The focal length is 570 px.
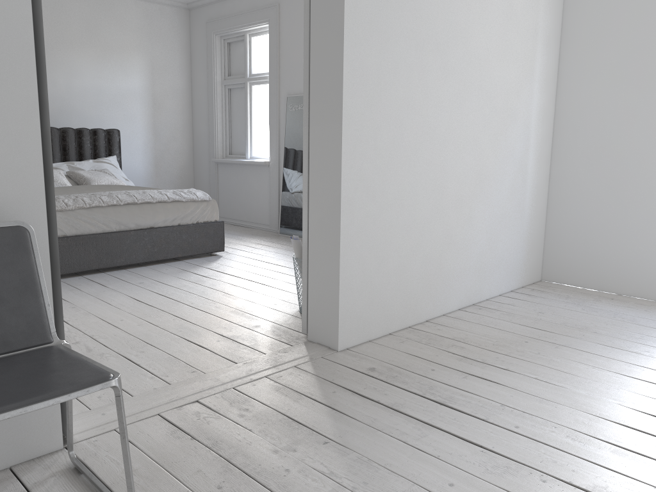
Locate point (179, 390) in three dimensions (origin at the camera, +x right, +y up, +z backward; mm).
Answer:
(-619, -612, -2372)

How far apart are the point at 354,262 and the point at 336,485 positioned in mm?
1305

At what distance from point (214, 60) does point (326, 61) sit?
16.1 ft

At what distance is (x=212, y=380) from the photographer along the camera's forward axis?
2.48 m

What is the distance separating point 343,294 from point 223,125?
5.04 m

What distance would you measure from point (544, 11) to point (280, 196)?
3386 millimetres

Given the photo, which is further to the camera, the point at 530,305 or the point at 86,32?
the point at 86,32

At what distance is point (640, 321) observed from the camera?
135 inches

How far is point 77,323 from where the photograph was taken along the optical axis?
3.23 m

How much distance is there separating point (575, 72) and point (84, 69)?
5.33 metres

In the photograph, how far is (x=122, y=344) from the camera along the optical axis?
2909 millimetres

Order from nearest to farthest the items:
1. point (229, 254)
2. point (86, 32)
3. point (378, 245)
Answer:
1. point (378, 245)
2. point (229, 254)
3. point (86, 32)

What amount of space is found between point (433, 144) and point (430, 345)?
1.12 metres

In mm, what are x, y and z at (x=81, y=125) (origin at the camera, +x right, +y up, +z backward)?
(-2895, 1396, -6677)

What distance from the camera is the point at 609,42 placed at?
3.91m

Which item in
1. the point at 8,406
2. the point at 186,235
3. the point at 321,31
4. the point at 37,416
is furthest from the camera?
the point at 186,235

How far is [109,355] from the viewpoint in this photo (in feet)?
9.06

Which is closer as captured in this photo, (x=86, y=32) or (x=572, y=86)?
(x=572, y=86)

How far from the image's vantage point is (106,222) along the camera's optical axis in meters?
4.43

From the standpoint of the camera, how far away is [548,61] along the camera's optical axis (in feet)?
13.3

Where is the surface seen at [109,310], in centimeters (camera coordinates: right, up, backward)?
(-135, -41, -350)

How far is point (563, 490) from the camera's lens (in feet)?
5.68

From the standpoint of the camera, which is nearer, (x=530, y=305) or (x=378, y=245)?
(x=378, y=245)
